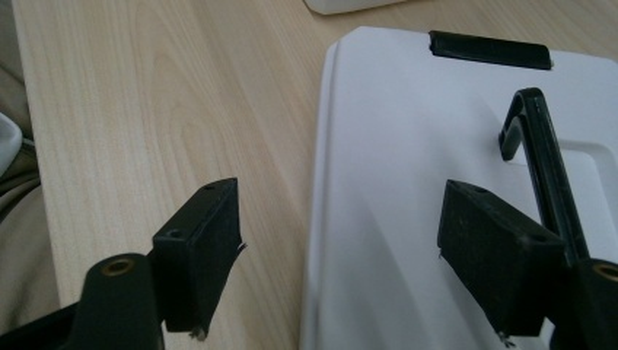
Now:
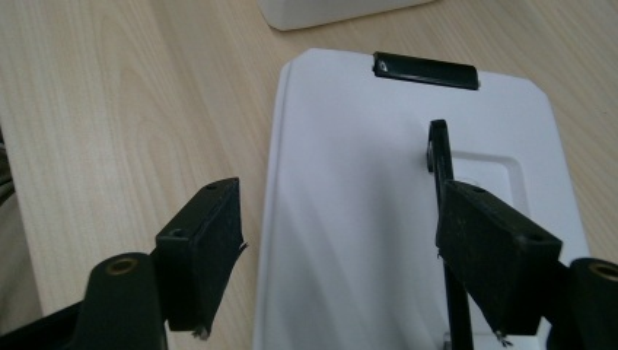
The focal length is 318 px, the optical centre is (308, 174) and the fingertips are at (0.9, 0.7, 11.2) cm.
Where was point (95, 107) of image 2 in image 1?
[127, 92]
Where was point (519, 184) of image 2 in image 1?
[612, 176]
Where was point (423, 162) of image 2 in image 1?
[495, 148]
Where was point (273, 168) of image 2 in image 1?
[321, 156]
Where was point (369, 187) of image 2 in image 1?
[434, 176]
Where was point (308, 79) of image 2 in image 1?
[358, 58]
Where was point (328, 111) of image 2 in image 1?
[383, 92]
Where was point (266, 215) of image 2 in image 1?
[314, 208]
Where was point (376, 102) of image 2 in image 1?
[436, 83]
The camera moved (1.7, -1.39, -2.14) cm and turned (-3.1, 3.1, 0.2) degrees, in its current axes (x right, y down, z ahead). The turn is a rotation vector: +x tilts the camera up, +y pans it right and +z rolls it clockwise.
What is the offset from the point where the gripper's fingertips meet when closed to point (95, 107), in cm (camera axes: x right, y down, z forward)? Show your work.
In image 1: (127, 92)
Lens distortion: small
Corrected for the turn = (127, 92) rotated by (3.1, -3.1, -0.2) degrees = (100, 71)
Disparity in y = 71 − 107 = -36 px
Pixels from centre = 71 − 174 = -103 px
Depth = (focal length × move down − pixels from centre × move ahead) / disparity = (318 × (-1.39) − (-103) × (-2.14)) / (-36) = (-442.02 − 220.42) / (-36) = -662.44 / (-36) = 18.4 cm
Right of the camera ≈ -12.5 cm
Down from the camera ≈ -3.9 cm
Offset = (right, down, depth) − fingertips = (-12.5, -3.9, 18.4) − (0.9, 0.7, 11.2) = (-13.4, -4.6, 7.2) cm
If I closed now, would that point be between the fingertips? no
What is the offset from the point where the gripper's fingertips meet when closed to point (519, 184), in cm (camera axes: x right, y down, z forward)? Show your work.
In image 1: (612, 176)
Lens distortion: small
Corrected for the turn = (612, 176) rotated by (3.1, -3.1, -0.2) degrees = (581, 158)
Disparity in x = 581 − 519 = 62 px
Pixels from centre = 581 − 308 = 273 px
Depth = (focal length × move right − pixels from centre × move ahead) / disparity = (318 × 1.7 − 273 × (-2.14)) / 62 = (540.6 − (-584.22)) / 62 = 1124.82 / 62 = 18.1 cm
Right of the camera = (x − centre x) × depth / focal length = (519 − 308) × 18.1 / 318 = 12.0 cm
Down from the camera = (y − centre y) × depth / focal length = (184 − 174) × 18.1 / 318 = 0.6 cm
Offset = (right, down, depth) − fingertips = (12.0, 0.6, 18.1) − (0.9, 0.7, 11.2) = (11.1, -0.1, 6.9) cm
If I closed now, would that point be between the fingertips? no
